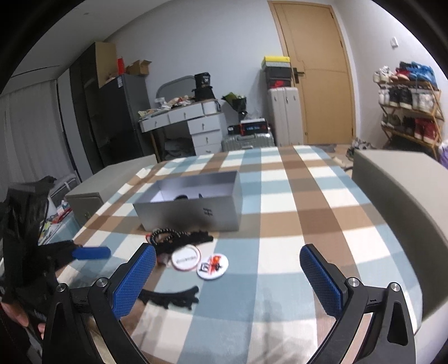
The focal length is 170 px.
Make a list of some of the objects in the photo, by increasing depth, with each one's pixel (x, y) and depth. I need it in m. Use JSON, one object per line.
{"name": "round white badge", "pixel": [214, 266], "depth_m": 0.201}
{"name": "round white badge", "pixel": [186, 258], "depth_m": 0.221}
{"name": "gray box", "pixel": [213, 202], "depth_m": 0.250}
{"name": "silver suitcase", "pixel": [232, 142], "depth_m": 1.476}
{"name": "cardboard box", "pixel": [139, 67], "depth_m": 1.591}

